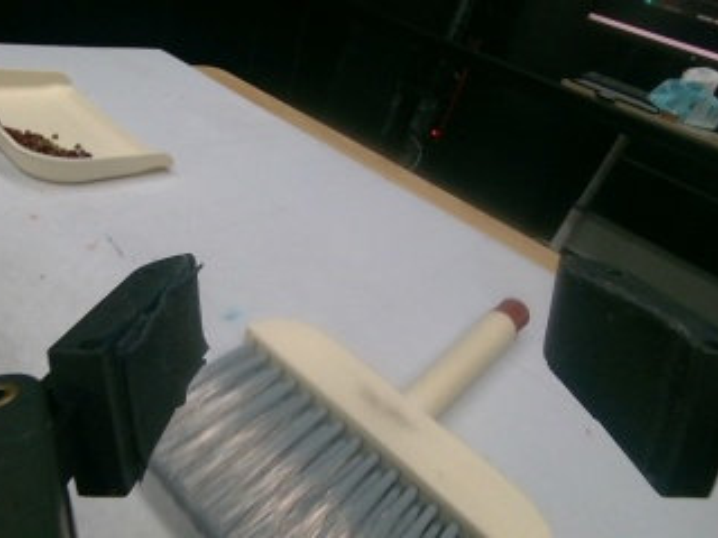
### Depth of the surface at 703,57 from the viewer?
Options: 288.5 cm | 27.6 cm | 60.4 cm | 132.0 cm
132.0 cm

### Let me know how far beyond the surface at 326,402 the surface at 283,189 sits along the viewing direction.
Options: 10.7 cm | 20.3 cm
20.3 cm

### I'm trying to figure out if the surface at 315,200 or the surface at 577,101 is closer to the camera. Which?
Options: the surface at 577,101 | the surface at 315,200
the surface at 315,200

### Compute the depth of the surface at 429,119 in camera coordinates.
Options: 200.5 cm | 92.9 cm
200.5 cm

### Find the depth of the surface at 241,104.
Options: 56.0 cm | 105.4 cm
56.0 cm

